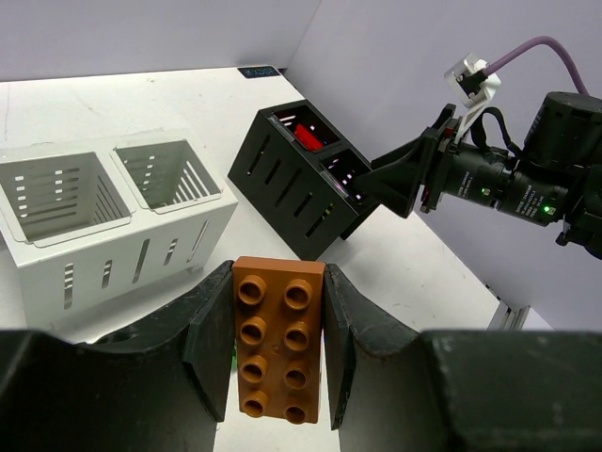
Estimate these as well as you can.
Of the point at x=277, y=369 and the point at x=150, y=279, which is a longer way from the camera? Answer: The point at x=150, y=279
Let me know the depth of the point at x=397, y=266. Answer: 0.628m
Hey, which is nearer the camera, the point at x=201, y=329 or the point at x=578, y=56? Answer: The point at x=201, y=329
Which has the lower depth value, the point at x=467, y=104 or the point at x=437, y=283? Answer: The point at x=467, y=104
